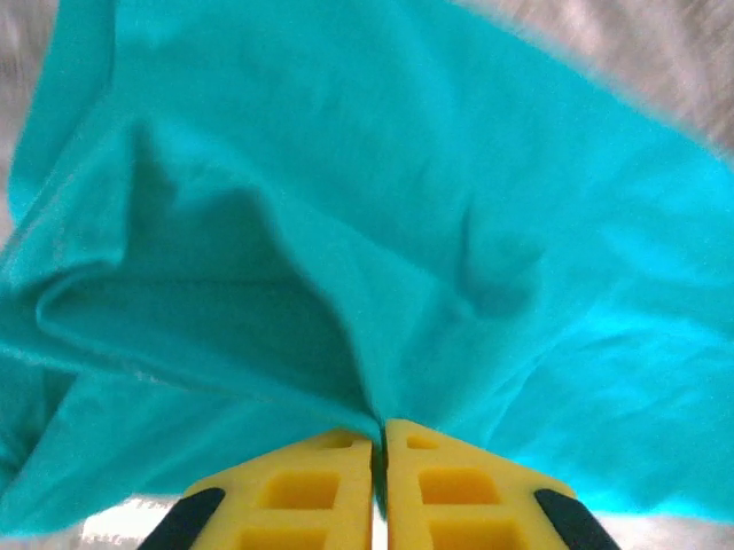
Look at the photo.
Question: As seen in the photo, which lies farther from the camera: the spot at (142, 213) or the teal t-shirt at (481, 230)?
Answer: teal t-shirt at (481, 230)

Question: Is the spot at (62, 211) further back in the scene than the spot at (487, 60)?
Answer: No.

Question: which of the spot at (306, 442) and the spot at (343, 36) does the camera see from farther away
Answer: spot at (343, 36)

